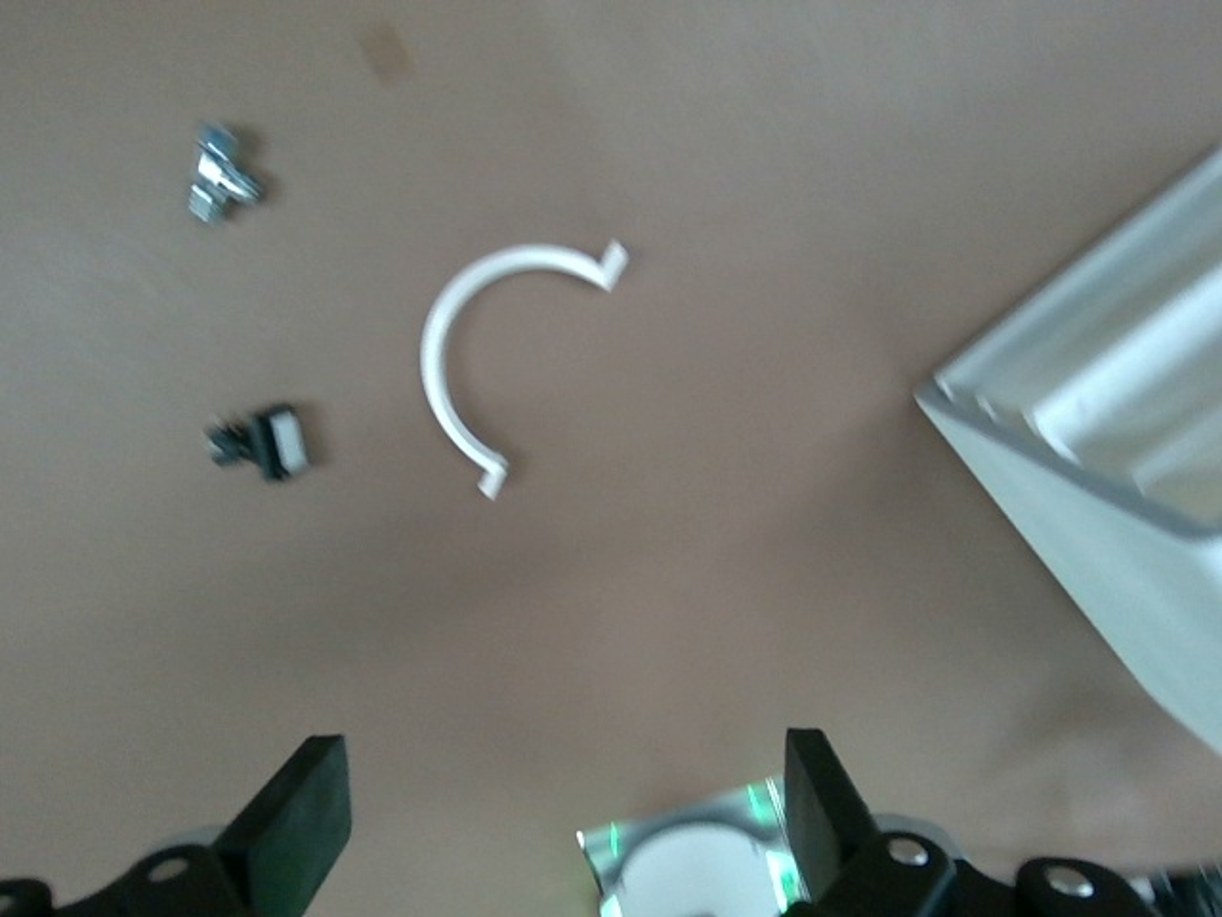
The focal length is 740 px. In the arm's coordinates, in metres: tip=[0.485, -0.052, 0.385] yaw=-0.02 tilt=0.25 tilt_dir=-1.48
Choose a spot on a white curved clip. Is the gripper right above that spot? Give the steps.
White curved clip: at (520, 258)
Going straight down, the gripper lands at: (586, 377)
Gap right in the image ≈ -0.041 m
Gap up in the image ≈ 0.083 m
Image right, in the arm's axes = (cos(yaw), sin(yaw)) = (cos(-0.02), sin(-0.02)) = (1.000, -0.020)
Image up, in the arm's axes = (-sin(yaw), cos(yaw)) = (0.020, 1.000)
Move = gap right * image right + gap up * image up = -0.041 * (1.000, -0.020) + 0.083 * (0.020, 1.000) = (-0.039, 0.084) m
Target = tip + move = (0.485, -0.052) + (-0.039, 0.084) = (0.446, 0.032) m
Length of the move = sqrt((-0.039)^2 + 0.084^2) = 0.093 m
Lined up (within 0.02 m)? 0.093 >= 0.02, so no
